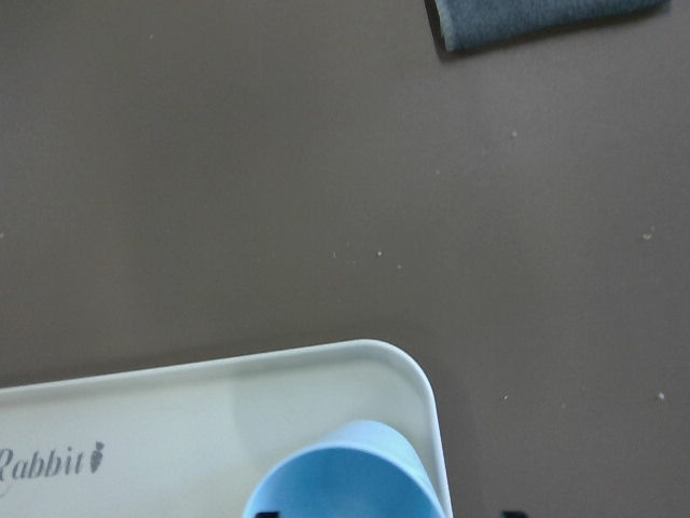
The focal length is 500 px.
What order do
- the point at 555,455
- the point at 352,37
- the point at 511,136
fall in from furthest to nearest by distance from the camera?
the point at 352,37, the point at 511,136, the point at 555,455

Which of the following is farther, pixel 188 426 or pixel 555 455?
pixel 188 426

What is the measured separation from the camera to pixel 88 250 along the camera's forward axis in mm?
304

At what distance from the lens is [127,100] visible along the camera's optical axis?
31.3 cm

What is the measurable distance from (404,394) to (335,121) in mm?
156

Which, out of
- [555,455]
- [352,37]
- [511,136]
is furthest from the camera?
[352,37]

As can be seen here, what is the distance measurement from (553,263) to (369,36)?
0.17 metres

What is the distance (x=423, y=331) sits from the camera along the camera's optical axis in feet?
0.86

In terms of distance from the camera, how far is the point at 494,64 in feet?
0.90

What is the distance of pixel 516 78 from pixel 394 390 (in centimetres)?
18.0

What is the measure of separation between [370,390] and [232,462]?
0.281 ft

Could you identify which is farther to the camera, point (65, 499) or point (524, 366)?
point (65, 499)

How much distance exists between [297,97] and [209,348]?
153 mm

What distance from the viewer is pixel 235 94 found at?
0.30 meters

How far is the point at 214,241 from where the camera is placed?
0.29 m

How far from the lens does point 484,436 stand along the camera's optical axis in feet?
0.82

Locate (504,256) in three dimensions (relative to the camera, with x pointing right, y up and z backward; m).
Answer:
(0.082, 0.001, -0.260)

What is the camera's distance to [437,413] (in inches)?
10.08

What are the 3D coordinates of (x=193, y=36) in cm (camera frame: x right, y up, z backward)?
(-9.5, 13.8, -31.0)

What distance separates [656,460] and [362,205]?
190 millimetres

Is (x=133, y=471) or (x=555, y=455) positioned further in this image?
(x=133, y=471)

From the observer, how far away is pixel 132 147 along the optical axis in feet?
1.01

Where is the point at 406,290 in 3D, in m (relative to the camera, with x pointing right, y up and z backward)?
(0.032, -0.018, -0.267)
